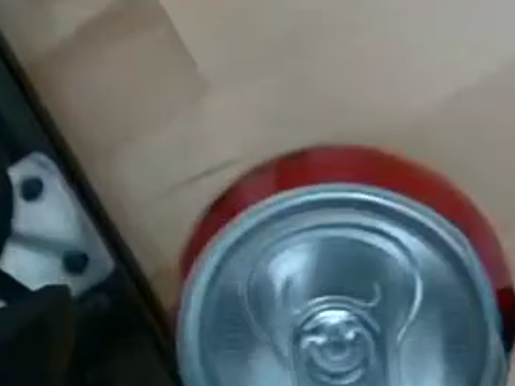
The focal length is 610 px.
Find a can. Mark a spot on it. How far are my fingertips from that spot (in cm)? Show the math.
Where the fingertips would meet: pixel (287, 311), depth: about 11.0 cm
Can: pixel (348, 304), depth: about 10.2 cm
Forward = object depth - fingertip depth = 10.2 - 11.0 = -0.8 cm
Right of the fingertips: about 0.9 cm
Down from the fingertips: about -0.2 cm
Straight-line distance = sqrt(forward^2 + right^2 + down^2) = sqrt((-0.8)^2 + 0.9^2 + (-0.2)^2) = 1.2 cm
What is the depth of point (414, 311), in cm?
10.1
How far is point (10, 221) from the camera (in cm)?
21.0
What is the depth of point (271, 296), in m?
0.105
